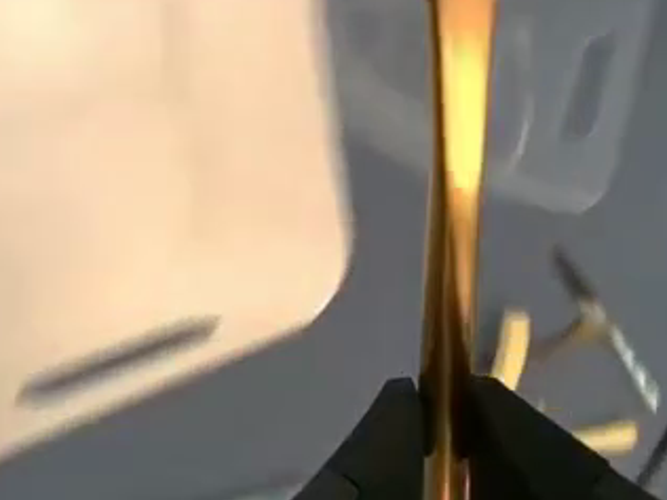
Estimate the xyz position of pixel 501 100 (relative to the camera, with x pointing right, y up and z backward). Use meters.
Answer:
(0.094, 0.083, -0.381)

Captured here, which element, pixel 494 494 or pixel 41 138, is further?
pixel 41 138

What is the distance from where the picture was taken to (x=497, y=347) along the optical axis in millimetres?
407

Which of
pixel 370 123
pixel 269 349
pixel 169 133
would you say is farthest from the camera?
pixel 370 123

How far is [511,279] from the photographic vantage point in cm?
41.3

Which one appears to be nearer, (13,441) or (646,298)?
(13,441)

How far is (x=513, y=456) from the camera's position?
0.075 m

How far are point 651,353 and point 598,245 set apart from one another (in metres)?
0.142

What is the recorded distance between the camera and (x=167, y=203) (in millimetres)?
259

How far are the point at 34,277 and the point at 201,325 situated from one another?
0.067m

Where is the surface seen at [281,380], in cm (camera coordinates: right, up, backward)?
(-2.3, -5.8, -30.3)

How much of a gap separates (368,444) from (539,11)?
13.65 inches

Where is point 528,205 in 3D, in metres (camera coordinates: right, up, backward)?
(0.121, 0.027, -0.419)

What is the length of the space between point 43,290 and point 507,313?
0.273 metres

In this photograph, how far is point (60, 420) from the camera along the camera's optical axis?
0.163 metres

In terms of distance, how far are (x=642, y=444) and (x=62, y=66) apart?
54.1 centimetres

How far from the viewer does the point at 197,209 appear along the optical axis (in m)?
0.261

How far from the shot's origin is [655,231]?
0.538 metres

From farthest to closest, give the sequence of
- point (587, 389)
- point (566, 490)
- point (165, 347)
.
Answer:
point (587, 389) → point (165, 347) → point (566, 490)

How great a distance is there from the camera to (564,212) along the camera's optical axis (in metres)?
0.447

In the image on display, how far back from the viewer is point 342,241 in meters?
0.212

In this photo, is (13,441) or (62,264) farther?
(62,264)

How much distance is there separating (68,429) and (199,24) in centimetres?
14.6
